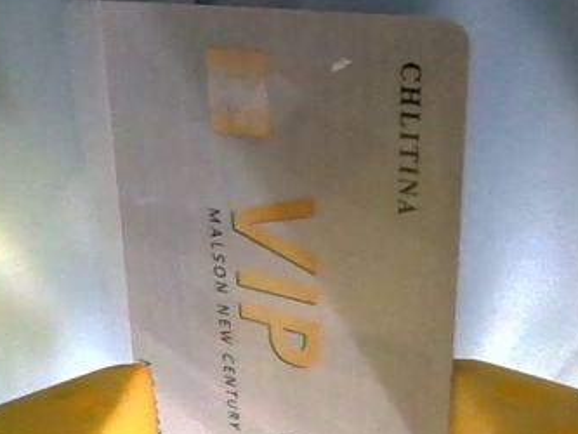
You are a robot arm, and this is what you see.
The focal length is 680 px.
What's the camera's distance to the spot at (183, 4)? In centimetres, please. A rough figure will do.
Estimated at 9 centimetres.
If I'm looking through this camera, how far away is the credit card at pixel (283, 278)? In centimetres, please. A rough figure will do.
Depth: 9 centimetres.
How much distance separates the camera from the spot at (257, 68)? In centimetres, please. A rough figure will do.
It's about 8 centimetres away.
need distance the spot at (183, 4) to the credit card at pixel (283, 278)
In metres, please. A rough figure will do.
0.04 metres
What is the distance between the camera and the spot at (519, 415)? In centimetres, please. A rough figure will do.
The depth is 8 centimetres.
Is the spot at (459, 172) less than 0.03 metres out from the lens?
Nope
